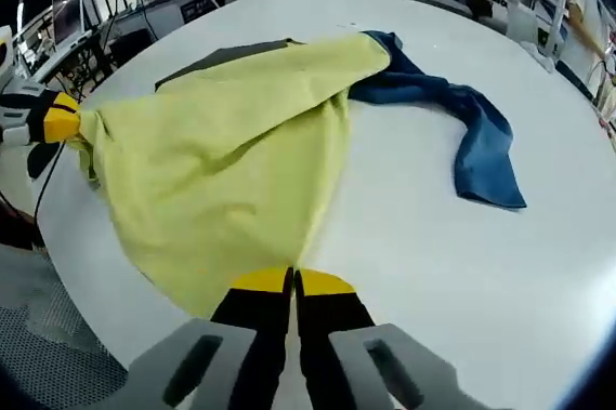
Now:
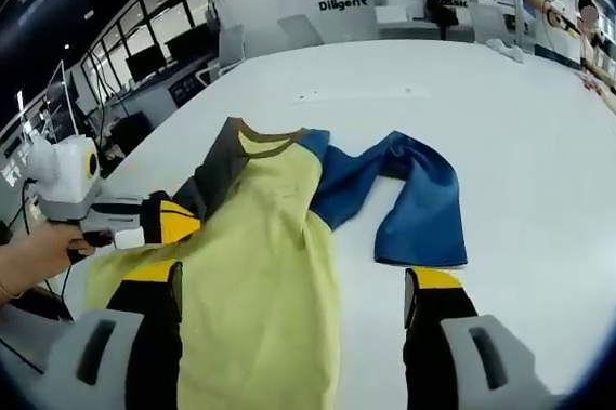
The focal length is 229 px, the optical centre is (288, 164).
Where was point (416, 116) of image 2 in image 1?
[467, 72]
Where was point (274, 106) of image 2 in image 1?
[320, 24]
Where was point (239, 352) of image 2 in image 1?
hidden
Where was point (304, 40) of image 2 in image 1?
out of view
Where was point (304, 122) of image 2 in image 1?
hidden
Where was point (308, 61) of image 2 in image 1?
out of view
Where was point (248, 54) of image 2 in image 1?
out of view
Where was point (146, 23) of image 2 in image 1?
out of view
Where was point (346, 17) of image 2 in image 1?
out of view
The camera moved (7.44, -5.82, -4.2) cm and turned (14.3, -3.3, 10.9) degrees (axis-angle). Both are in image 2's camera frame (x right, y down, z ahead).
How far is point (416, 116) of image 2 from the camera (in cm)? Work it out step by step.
In image 1: (467, 72)
Lens distortion: too large to triangulate
Estimated depth ≈ 33.1 cm
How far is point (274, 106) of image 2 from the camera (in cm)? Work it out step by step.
In image 1: (320, 24)
Lens distortion: too large to triangulate
Estimated depth ≈ 49.0 cm
